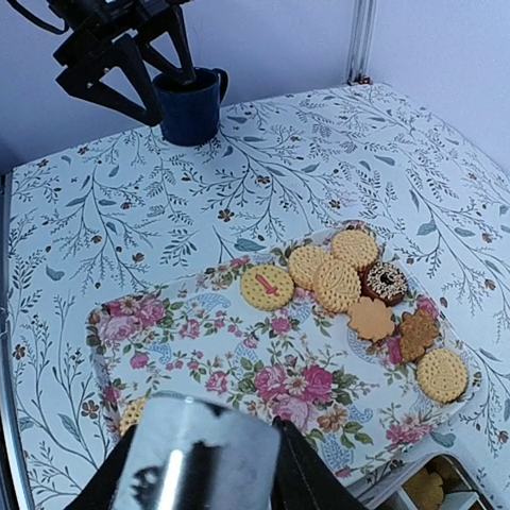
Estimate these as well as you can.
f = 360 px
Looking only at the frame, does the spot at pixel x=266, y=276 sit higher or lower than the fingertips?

Higher.

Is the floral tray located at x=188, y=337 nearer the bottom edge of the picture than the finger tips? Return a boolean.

False.

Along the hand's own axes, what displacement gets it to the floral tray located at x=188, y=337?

1.5 centimeters left, 10.3 centimeters down and 17.7 centimeters forward.

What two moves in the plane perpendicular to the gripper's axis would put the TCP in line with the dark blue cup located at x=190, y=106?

1.8 centimeters left and 7.0 centimeters up.

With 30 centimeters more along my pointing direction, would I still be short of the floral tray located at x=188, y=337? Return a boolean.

False

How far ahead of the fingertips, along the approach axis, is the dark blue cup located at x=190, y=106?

About 39.9 centimeters.

